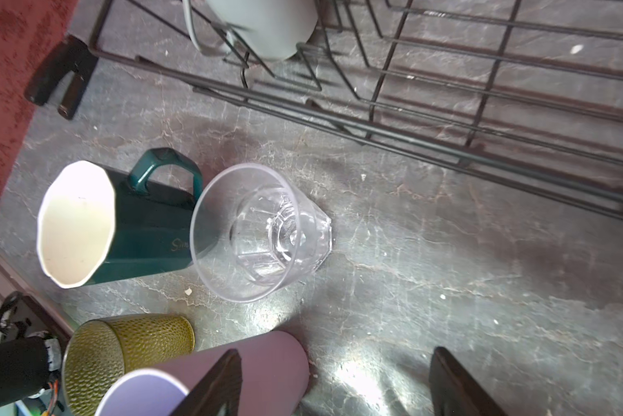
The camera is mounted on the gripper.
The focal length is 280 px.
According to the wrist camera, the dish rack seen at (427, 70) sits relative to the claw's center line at 8cm up.
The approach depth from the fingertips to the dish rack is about 20cm.
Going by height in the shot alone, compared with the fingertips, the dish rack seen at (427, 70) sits higher.
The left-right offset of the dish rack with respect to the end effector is 8cm right.
